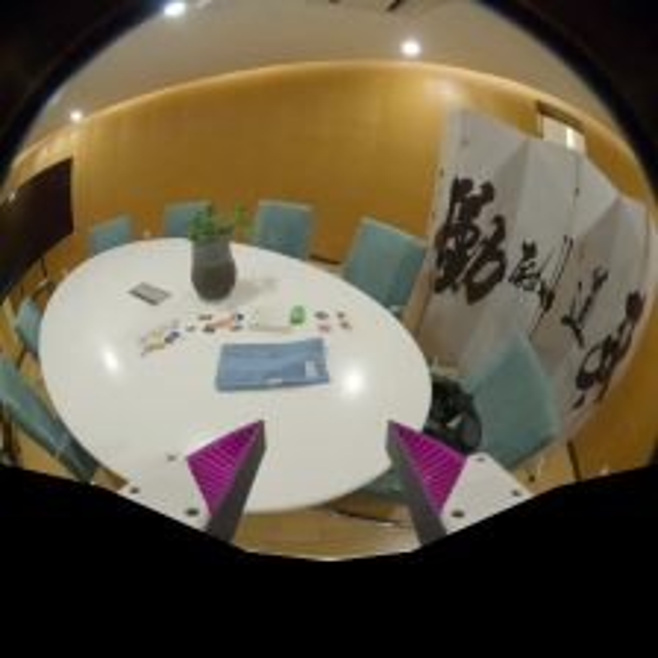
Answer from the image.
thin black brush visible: nope
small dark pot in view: yep
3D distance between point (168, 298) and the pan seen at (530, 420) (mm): not found
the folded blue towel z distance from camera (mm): 770
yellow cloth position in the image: no yellow cloth in this image
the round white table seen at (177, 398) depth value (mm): 630
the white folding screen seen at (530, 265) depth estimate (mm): 1070
